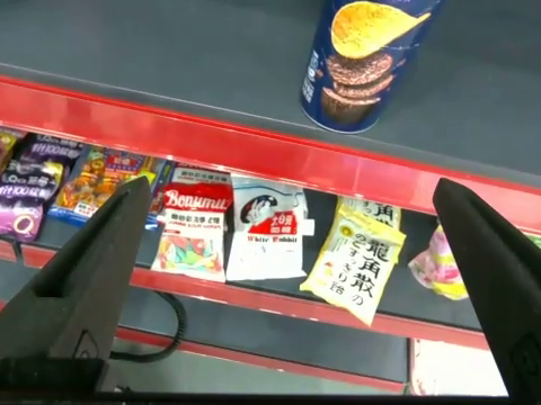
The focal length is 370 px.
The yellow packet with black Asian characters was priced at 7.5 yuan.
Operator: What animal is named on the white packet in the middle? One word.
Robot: Rabbit
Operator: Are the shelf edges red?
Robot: Yes, the shelves have red front edges.
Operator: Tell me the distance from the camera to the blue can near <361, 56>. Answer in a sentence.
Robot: From the viewpoint of this photo, the blue can near <361, 56> is 22.2 centimeters away.
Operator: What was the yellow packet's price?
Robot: The yellow packet was priced at 7.5 yuan.
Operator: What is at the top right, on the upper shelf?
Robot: a dark blue cylindrical snack can
